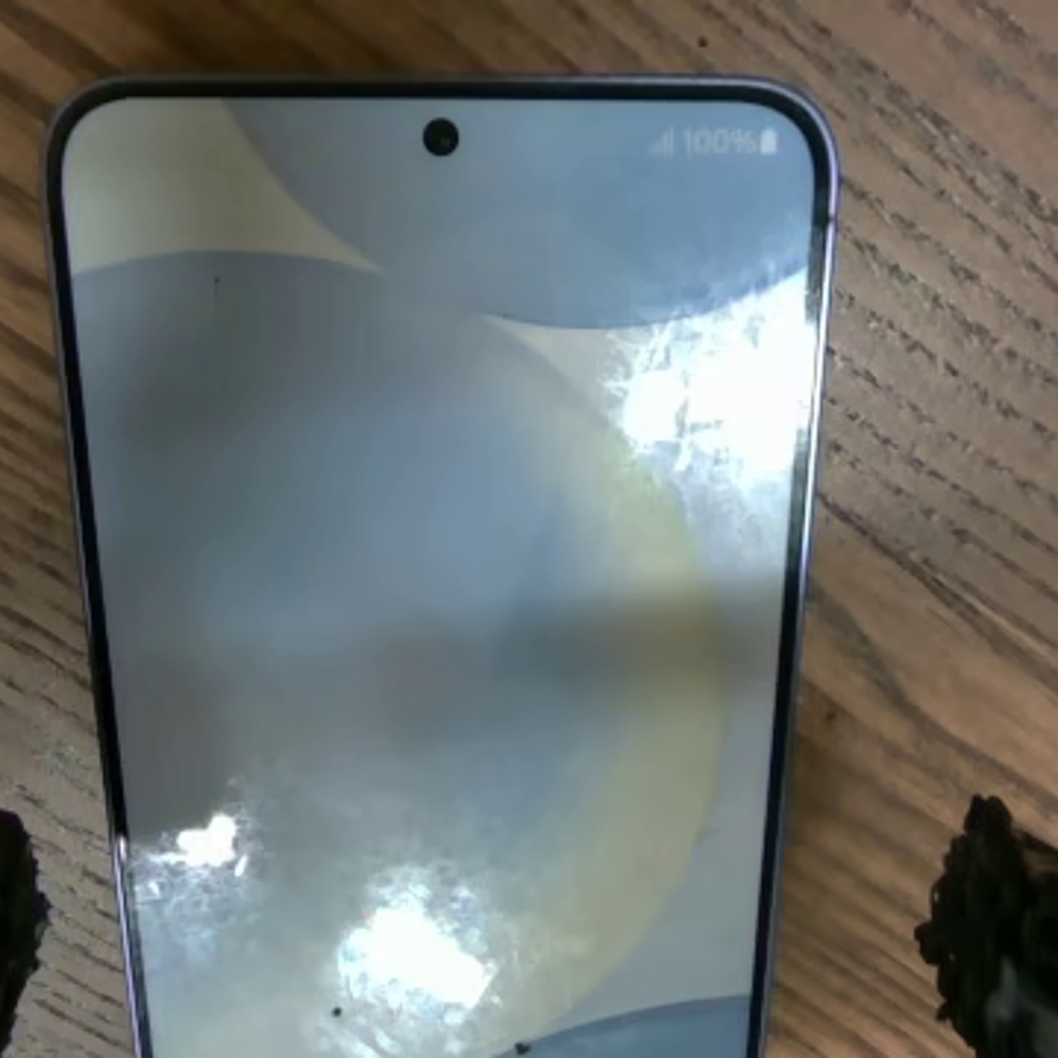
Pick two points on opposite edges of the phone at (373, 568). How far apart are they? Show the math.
Real span ≈ 7.4 cm
Edges: (83, 568), (803, 568)
Span in the image = 803 − 83 = 720 px
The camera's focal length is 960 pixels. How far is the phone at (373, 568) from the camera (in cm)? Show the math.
Depth = focal length × real span / span in the image = 960 × 7.4 / 720 = 9.9 cm
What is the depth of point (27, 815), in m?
0.114
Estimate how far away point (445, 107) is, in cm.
8.8
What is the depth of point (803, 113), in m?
0.090
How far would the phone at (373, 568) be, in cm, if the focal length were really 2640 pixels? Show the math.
Depth = focal length × real span / span in the image = 2640 × 7.4 / 720 = 27.1 cm
